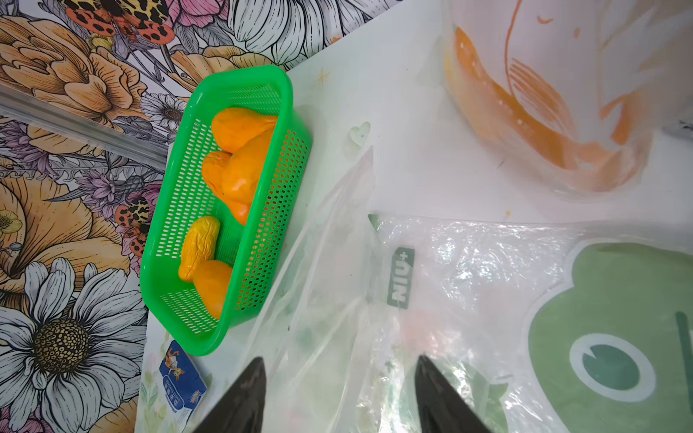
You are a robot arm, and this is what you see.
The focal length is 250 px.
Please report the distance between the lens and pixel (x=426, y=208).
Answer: around 287 mm
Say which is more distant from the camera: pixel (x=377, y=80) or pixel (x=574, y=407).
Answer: pixel (x=377, y=80)
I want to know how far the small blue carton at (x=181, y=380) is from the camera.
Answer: around 406 mm
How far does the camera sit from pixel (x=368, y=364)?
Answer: around 285 mm
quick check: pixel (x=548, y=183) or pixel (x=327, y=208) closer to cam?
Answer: pixel (x=548, y=183)
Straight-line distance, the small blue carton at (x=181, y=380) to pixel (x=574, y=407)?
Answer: around 531 mm
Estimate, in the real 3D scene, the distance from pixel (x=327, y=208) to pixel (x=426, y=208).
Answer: around 140 mm
